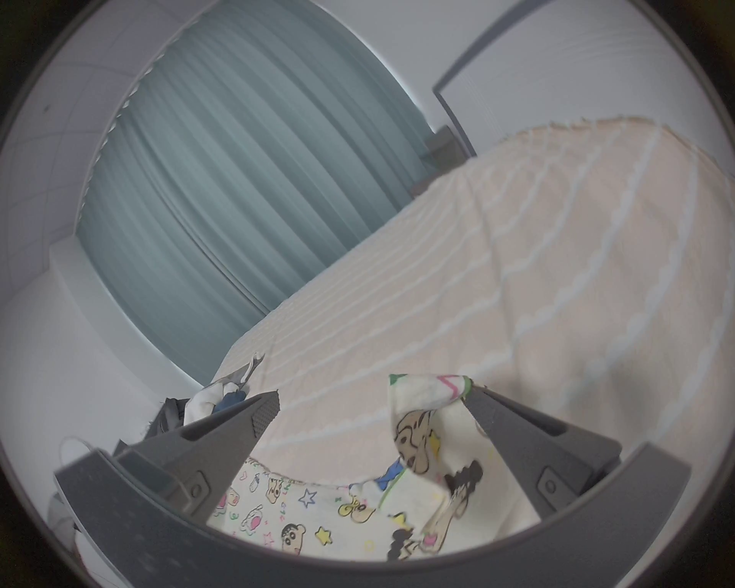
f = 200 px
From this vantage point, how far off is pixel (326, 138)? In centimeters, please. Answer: 100.0
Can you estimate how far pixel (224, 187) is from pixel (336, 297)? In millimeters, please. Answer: 1200
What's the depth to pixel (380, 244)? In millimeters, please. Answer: 756
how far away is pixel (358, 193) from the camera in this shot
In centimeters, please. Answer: 117.4
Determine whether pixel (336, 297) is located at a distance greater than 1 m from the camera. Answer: no
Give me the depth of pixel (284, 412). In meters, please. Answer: 0.337
